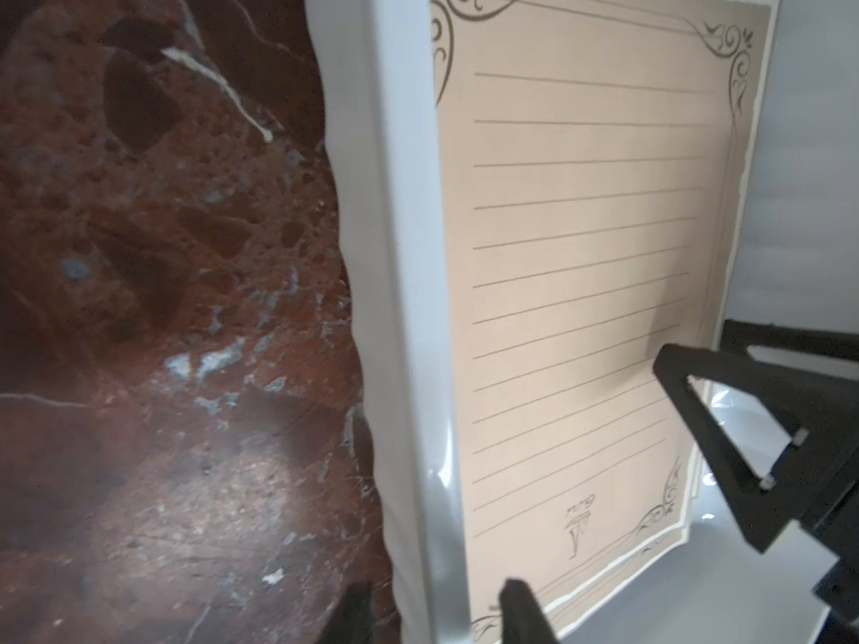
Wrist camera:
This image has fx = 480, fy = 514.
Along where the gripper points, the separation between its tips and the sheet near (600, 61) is 0.125 m.
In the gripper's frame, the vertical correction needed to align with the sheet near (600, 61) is 0.092 m up.
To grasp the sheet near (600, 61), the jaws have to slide right.
